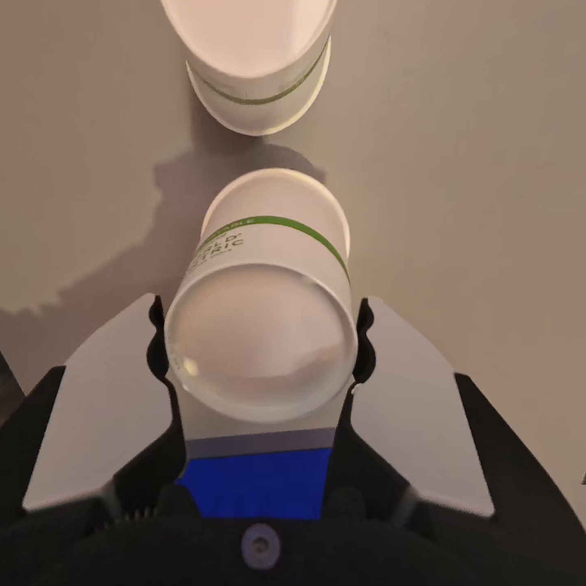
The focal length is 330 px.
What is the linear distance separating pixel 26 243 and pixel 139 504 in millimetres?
267

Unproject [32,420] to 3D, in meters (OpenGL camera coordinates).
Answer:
(-0.057, -0.028, -0.065)

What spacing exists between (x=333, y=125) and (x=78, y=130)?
0.173m

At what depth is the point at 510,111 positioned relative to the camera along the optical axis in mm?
242

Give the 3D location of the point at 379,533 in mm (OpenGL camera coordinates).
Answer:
(13, -37, -49)

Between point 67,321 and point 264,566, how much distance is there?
11.66 inches

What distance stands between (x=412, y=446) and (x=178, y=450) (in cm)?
5.1

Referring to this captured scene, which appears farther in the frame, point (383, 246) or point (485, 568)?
point (383, 246)

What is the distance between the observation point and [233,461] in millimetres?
334

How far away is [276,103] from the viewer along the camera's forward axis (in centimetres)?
16.9

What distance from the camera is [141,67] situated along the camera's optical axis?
0.212 metres

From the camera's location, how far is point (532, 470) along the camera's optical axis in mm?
67

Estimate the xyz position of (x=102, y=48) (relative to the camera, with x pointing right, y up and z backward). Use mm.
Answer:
(-119, 150, -206)

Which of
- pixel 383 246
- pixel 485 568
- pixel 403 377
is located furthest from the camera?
pixel 383 246

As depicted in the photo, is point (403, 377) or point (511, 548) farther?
point (403, 377)

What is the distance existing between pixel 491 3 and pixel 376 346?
237mm

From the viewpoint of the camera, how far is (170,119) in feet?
0.734

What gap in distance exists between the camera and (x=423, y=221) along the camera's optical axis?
0.265m

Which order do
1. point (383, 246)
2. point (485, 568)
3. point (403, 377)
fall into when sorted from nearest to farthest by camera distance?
point (485, 568) < point (403, 377) < point (383, 246)

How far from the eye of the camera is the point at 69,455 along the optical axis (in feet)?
0.193

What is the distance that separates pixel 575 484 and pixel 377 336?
0.462 meters

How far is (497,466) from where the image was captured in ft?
0.218

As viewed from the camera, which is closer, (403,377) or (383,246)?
(403,377)
